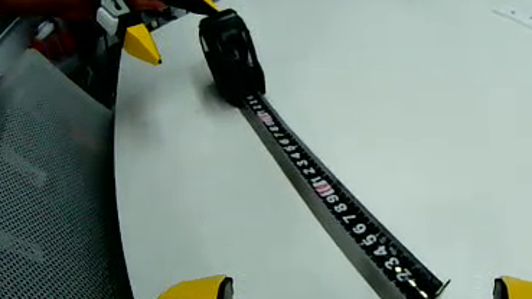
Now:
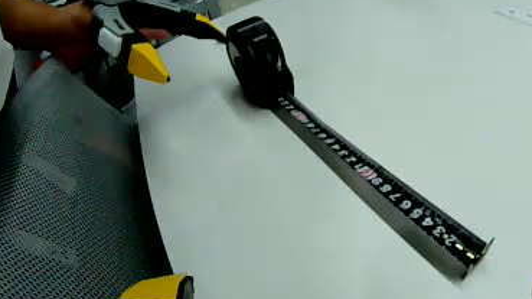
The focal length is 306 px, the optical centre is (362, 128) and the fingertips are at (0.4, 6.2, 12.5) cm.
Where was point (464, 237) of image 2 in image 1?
[419, 273]
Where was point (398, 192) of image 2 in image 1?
[353, 214]
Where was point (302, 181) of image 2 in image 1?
[257, 189]
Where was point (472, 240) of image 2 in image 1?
[427, 278]
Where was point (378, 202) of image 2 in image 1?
[330, 223]
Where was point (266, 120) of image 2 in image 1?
[232, 119]
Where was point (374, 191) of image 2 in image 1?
[327, 210]
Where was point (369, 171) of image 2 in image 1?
[326, 186]
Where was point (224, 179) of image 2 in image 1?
[184, 180]
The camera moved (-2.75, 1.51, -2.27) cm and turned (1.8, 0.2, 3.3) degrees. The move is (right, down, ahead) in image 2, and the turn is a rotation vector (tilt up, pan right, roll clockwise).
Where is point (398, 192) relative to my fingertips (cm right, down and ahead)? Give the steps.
Match in image 1: (353, 214)
Lens distortion: small
Without the rotation = (353, 214) rotated by (-1.8, -0.2, -3.3) degrees = (357, 225)
Disparity in x = 357 − 398 = -41 px
Pixels from centre = 357 − 362 = -5 px
Depth = (focal length × move right − pixels from centre × move ahead) / disparity = (306 × (-2.75) − (-5) × (-2.27)) / (-41) = (-841.5 − 11.35) / (-41) = -852.85 / (-41) = 20.8 cm
Right of the camera ≈ 2.5 cm
Down from the camera ≈ 4.5 cm
From the fingertips = (right, down, depth) − fingertips = (2.5, 4.5, 20.8) − (0.4, 6.2, 12.5) = (2.1, -1.7, 8.3) cm
Would closing now pinch that exact spot? no
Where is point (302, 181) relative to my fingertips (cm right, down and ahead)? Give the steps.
Match in image 1: (257, 189)
Lens distortion: too large to triangulate
Depth ≈ 23.1 cm
Right of the camera ≈ -4.7 cm
Down from the camera ≈ 4.1 cm
From the fingertips = (right, down, depth) − fingertips = (-4.7, 4.1, 23.1) − (0.4, 6.2, 12.5) = (-5.1, -2.1, 10.6) cm
Would closing now pinch that exact spot? no
